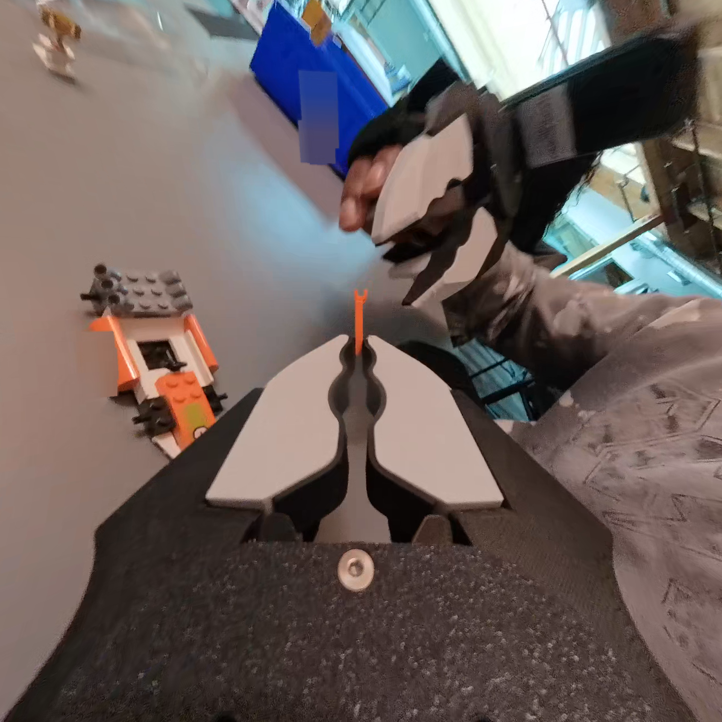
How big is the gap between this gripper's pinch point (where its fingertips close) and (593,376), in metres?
0.332

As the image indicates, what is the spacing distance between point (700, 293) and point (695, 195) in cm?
145.0

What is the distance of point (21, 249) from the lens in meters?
0.139

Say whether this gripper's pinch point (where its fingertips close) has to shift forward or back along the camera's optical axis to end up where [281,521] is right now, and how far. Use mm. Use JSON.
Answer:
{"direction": "back", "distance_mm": 85}

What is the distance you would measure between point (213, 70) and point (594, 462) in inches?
25.76

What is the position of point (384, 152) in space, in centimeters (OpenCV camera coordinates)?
(1.3, -11.4, 16.6)

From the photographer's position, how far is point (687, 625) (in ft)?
0.670

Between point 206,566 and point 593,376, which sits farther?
point 593,376

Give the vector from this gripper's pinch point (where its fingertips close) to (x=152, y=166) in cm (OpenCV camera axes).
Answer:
(-15.5, -13.7, 8.4)

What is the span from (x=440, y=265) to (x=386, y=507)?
12.6cm

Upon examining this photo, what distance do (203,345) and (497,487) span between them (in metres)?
0.156

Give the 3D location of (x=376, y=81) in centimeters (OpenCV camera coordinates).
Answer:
(13.0, -227.9, 247.0)

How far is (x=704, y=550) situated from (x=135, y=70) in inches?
23.65

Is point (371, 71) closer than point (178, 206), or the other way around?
point (178, 206)

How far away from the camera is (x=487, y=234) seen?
18.7 cm

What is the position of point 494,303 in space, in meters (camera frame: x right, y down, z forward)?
(0.169, -0.072, 0.383)

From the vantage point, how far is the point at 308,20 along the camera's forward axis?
698 mm

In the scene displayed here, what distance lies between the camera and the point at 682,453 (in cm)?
25.0

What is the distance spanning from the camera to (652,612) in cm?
21.7

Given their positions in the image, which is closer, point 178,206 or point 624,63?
point 624,63

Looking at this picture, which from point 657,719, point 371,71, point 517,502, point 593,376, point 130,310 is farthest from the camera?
point 371,71

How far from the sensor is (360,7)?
4.247 m

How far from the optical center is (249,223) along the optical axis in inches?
11.08

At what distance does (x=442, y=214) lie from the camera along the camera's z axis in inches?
8.17

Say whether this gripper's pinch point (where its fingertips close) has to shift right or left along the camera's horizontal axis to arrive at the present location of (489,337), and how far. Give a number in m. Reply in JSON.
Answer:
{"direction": "right", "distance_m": 0.186}

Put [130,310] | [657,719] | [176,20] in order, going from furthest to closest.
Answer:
[176,20]
[130,310]
[657,719]

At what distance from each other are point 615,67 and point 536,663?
0.234 m
